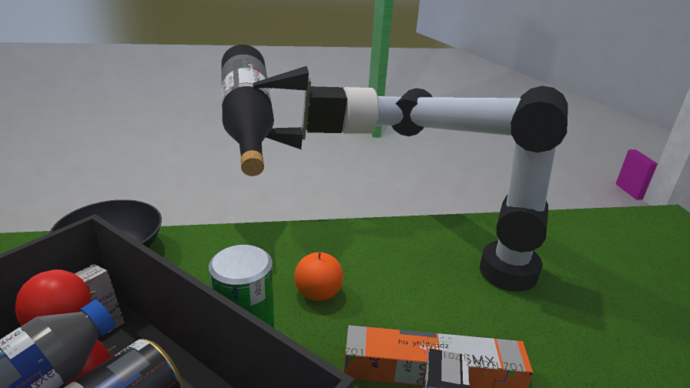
Taking depth into account, the surface at (78, 364) and the box located at (410, 355) are 31.5 centimetres apart.
Taking depth into account, the surface at (229, 249) and the surface at (508, 158) are 249.6 centimetres apart.
Taking depth into account, the bottle located at (246, 105) and the surface at (126, 218) are 26.0 centimetres apart.
Taking depth into account, the surface at (452, 122) and the surface at (107, 362) are 52.3 centimetres apart.
In the depth comparison of the bottle located at (246, 105) and the box located at (410, 355), the closer one is the box.
